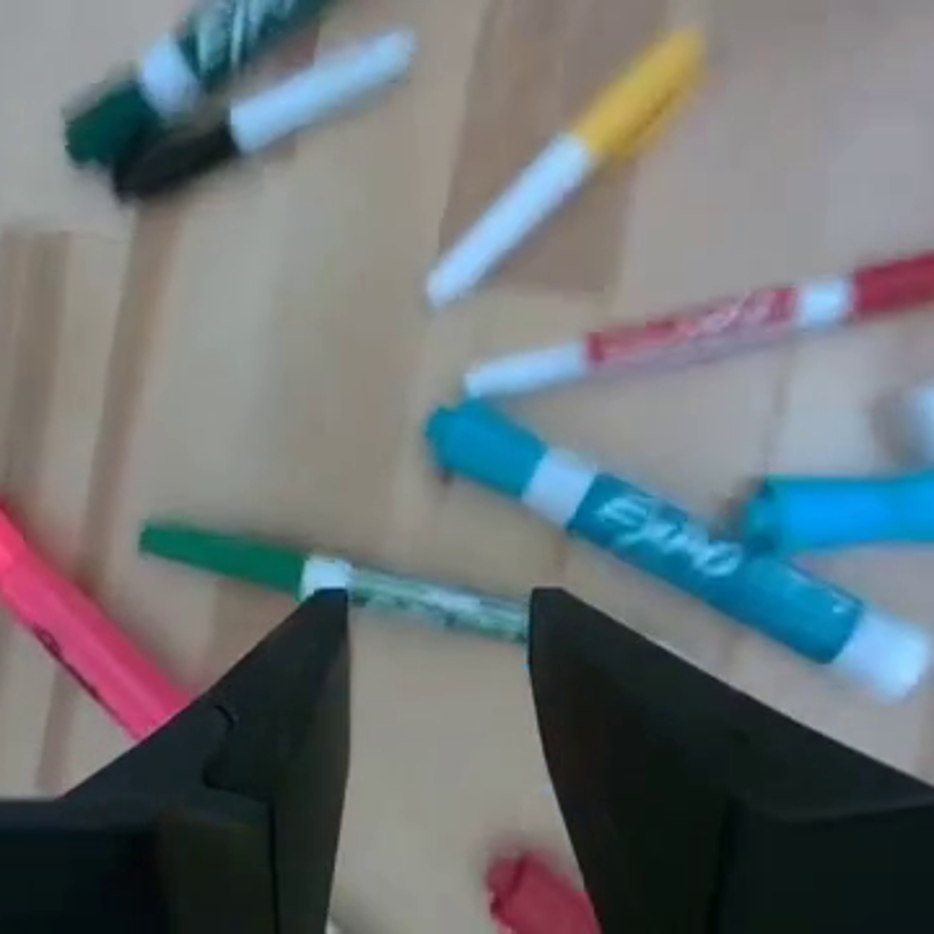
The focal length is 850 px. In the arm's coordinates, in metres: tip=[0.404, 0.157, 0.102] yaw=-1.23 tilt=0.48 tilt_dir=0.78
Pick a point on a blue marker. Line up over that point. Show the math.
Blue marker: pixel (665, 551)
Spot straight below the gripper: (492, 574)
Error right in the image ≈ 0.041 m
Error up in the image ≈ 0.007 m
Image right, in the arm's axes = (cos(yaw), sin(yaw)) = (cos(-1.23), sin(-1.23)) = (0.334, -0.942)
Image up, in the arm's axes = (-sin(yaw), cos(yaw)) = (0.942, 0.334)
Move = error right × image right + error up × image up = 0.041 × (0.334, -0.942) + 0.007 × (0.942, 0.334) = (0.020, -0.036) m
New position = tip + move = (0.404, 0.157) + (0.020, -0.036) = (0.424, 0.121) m
Distance to move = √(0.020² + (-0.036)²) = 0.041 m
Lined up before moving (within 0.02 m)? 0.041 ≥ 0.02, so no
